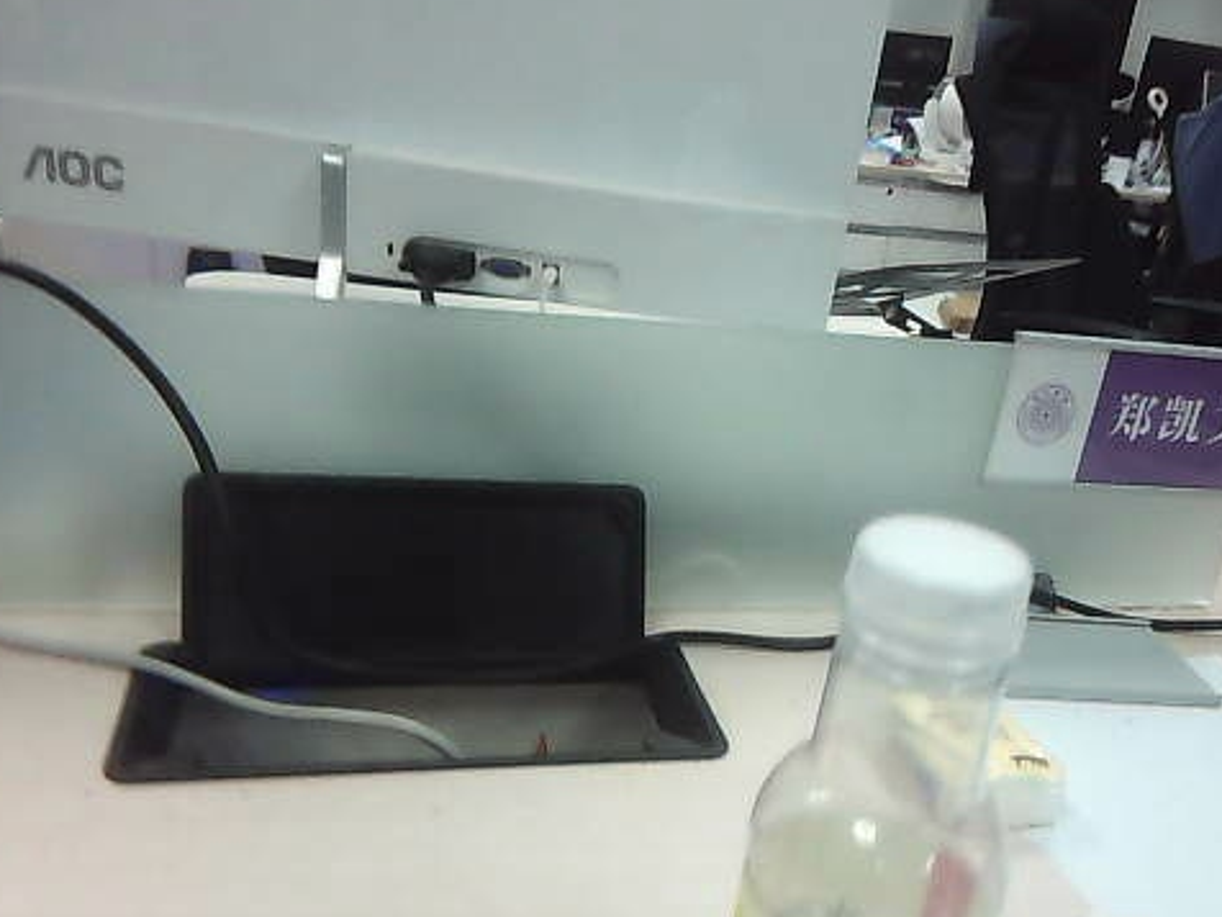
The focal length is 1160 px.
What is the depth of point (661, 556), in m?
0.658
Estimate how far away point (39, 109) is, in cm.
69.7
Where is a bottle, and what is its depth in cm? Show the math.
Pixel: (874, 861)
Edge pixels: (750, 830), (1002, 876)
Size in pixels = sqrt((1002 - 750)^2 + (876 - 830)^2) = 256 px
Real size ≈ 6.1 cm
Distance from the camera = focal length * real size / size in pixels = 1160 * 6.1 / 256 = 27.6 cm
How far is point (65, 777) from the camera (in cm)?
47.1
